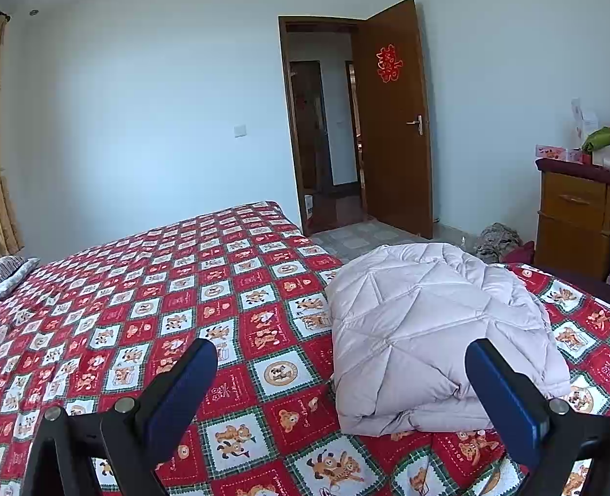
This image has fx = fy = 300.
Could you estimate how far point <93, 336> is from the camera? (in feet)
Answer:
1.9
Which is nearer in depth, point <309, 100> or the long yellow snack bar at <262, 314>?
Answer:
Can't see any long yellow snack bar.
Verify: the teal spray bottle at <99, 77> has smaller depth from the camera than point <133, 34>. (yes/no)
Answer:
Not visible.
